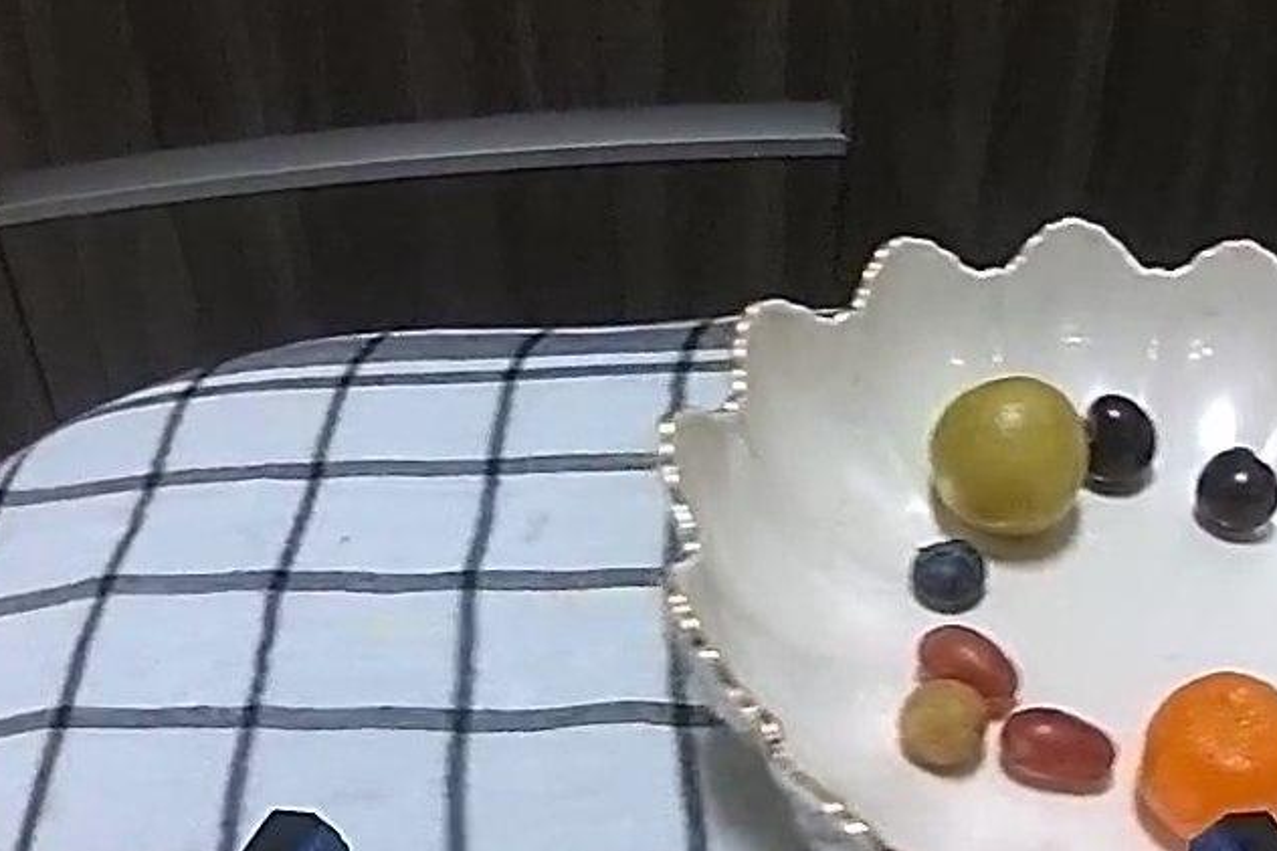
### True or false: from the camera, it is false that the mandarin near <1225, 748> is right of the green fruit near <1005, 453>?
false

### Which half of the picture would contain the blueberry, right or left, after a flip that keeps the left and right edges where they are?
right

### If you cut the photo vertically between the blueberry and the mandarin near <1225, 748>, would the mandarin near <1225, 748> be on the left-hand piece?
no

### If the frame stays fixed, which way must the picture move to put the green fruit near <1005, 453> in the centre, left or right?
left

